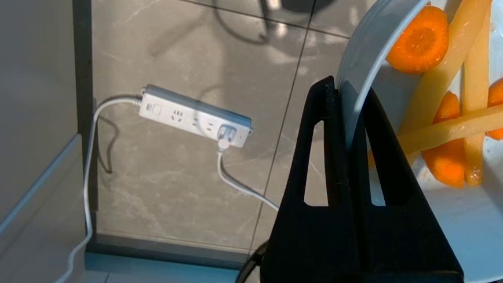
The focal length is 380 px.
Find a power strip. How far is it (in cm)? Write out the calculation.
Location: (170, 108)
Endpoints: (142, 99), (249, 135)
Span in the image = sqrt((249 - 142)^2 + (135 - 99)^2) = 113 px
Real span: about 21.4 cm
Distance = focal length * real span / span in the image = 380 * 21.4 / 113 = 72.0 cm
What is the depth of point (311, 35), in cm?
69.2
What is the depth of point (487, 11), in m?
0.129
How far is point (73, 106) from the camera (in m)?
0.612
